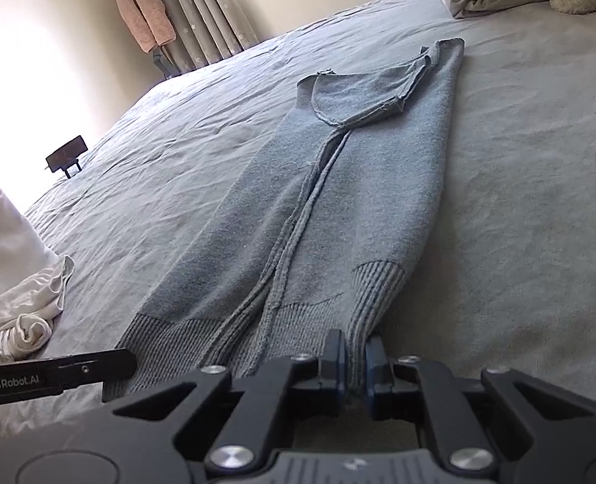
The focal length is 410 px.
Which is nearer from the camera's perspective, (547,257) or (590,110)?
(547,257)

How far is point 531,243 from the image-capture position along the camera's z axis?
0.674 feet

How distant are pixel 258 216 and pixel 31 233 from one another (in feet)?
1.441

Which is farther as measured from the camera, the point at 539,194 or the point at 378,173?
the point at 378,173

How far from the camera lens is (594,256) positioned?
0.576 ft

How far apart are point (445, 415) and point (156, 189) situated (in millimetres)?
623

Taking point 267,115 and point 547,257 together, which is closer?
point 547,257

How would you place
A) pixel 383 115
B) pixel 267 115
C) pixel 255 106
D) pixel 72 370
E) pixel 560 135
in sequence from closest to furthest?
pixel 72 370
pixel 560 135
pixel 383 115
pixel 267 115
pixel 255 106

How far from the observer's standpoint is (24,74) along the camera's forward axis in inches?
71.94

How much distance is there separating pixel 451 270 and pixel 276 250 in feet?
0.365

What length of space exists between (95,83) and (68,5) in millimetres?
624

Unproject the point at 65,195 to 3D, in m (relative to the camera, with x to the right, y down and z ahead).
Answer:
(-0.689, -0.132, 1.057)

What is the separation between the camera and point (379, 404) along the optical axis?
0.089 m

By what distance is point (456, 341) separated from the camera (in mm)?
184

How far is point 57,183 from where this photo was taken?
1.331m

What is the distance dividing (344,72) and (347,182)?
1.389ft

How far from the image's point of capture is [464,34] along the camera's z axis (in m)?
0.577

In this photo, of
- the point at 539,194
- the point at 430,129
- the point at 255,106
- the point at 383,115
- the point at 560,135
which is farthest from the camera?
the point at 255,106

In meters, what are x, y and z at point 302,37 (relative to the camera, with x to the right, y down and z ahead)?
(0.000, -0.704, 1.285)

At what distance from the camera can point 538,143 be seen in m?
0.276

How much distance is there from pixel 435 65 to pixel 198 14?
258.5cm

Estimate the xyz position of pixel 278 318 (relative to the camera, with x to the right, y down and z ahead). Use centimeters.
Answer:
(-1.1, 3.9, 20.7)

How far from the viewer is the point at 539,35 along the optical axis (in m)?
0.442
